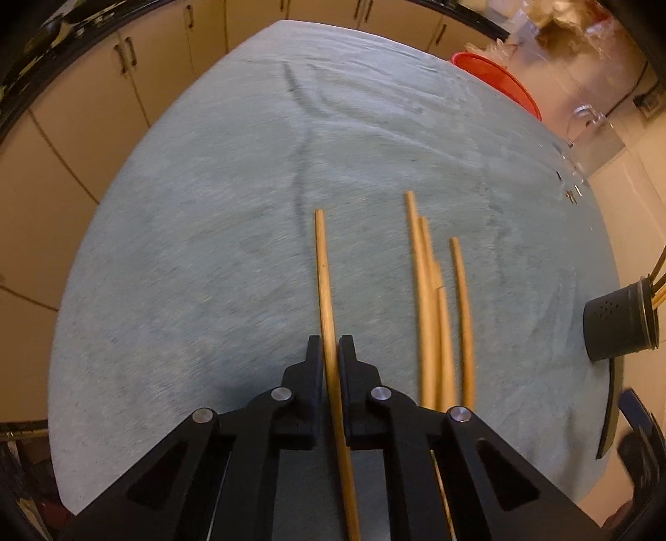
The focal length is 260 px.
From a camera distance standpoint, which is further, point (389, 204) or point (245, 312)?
point (389, 204)

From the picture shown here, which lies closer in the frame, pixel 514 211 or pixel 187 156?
pixel 187 156

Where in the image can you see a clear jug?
(591,138)

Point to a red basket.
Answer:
(495, 78)

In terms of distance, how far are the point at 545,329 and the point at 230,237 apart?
0.828ft

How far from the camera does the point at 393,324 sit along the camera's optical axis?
13.8 centimetres

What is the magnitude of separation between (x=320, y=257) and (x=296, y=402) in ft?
0.27

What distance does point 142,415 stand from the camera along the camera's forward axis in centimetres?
9.5

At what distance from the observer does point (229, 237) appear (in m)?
0.14

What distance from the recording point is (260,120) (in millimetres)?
170

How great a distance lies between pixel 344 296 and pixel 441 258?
7.2 centimetres

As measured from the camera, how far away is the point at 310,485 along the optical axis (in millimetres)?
101

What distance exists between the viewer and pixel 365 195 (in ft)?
0.53

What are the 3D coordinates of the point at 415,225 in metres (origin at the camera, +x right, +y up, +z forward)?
(0.056, 0.034, 0.160)

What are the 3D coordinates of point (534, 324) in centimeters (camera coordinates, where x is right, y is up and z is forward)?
(16.8, -3.9, 15.8)

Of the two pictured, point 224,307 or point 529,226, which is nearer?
point 224,307

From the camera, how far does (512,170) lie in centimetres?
21.7

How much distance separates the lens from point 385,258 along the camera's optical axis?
0.491 ft

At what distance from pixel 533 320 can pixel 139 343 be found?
0.904 feet

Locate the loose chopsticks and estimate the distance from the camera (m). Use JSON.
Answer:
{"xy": [428, 316], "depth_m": 0.139}

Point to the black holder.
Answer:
(615,328)
